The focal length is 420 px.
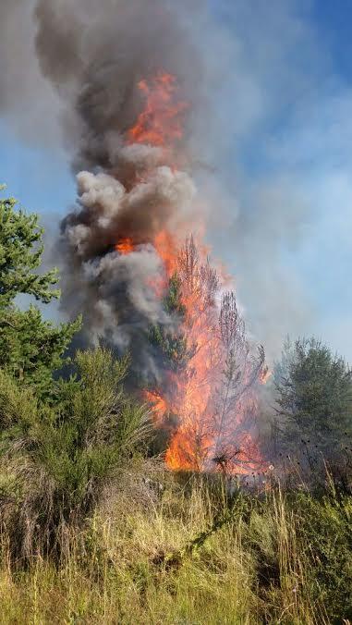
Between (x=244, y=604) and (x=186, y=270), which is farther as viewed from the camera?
(x=186, y=270)

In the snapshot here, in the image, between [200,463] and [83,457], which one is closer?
[83,457]

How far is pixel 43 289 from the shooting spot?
14133 millimetres

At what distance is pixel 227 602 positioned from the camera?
10.7ft

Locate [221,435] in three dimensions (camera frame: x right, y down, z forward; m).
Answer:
(2.50, 6.75, 22.92)

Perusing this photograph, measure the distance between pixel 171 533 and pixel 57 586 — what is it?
130 cm

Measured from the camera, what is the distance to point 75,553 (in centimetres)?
394

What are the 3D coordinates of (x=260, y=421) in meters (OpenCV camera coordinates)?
(6.12, 7.82, 29.94)

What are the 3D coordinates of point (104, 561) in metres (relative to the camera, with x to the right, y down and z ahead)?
(-0.63, 2.20, 3.67)

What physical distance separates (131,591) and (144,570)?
0.30 meters

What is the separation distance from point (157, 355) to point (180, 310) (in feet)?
11.0

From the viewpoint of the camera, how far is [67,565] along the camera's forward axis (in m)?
3.80

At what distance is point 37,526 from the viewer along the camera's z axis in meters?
4.16

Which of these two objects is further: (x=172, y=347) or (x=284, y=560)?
(x=172, y=347)

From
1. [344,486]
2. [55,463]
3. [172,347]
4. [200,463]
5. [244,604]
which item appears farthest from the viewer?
[172,347]

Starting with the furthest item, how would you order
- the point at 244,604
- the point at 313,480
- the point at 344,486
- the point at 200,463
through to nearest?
the point at 200,463
the point at 313,480
the point at 344,486
the point at 244,604

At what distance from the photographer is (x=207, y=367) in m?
25.9

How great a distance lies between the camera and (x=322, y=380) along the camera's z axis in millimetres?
28375

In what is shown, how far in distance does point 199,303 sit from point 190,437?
352 inches

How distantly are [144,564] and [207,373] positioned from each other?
21927 mm

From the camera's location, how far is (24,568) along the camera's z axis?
4.28m

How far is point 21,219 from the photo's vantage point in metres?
13.6

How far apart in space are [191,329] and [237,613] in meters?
24.1
